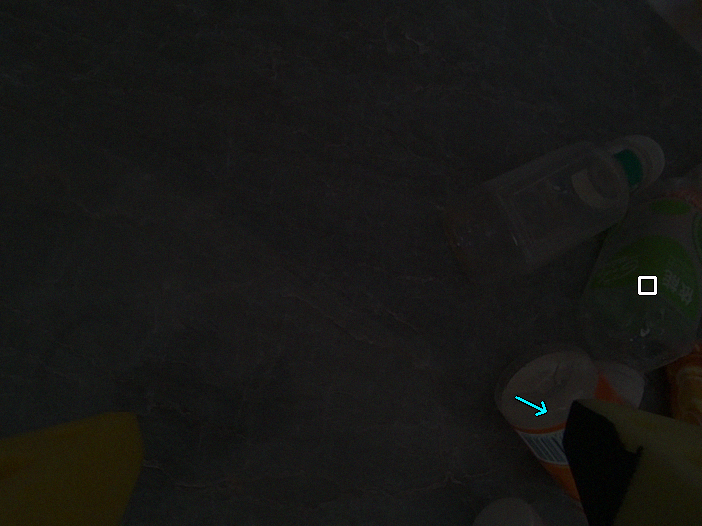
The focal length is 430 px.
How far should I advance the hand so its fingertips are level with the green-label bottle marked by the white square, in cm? 16.5 cm
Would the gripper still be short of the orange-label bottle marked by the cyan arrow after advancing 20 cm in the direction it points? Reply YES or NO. NO
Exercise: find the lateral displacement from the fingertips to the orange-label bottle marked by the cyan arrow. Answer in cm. 10.1 cm to the right
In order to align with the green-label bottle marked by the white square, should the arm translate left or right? right
